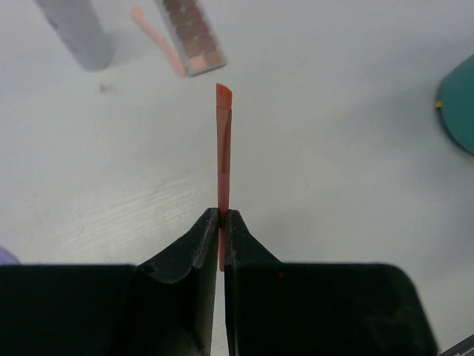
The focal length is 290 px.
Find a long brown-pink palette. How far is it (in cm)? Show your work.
Pixel: (194, 37)
Opposite edges: (173, 40), (209, 25)
Size in pixels = √((209 - 173)² + (40 - 25)²) = 39 px
Real size ≈ 4.9 cm
Depth = focal length × real size / size in pixels = 290 × 4.9 / 39 = 36.4 cm
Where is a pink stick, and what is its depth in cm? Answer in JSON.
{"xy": [164, 48], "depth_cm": 34.8}
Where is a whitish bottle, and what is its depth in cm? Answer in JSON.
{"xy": [78, 29], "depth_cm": 26.7}
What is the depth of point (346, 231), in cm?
34.9
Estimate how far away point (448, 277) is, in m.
0.360
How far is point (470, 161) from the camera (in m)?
0.392
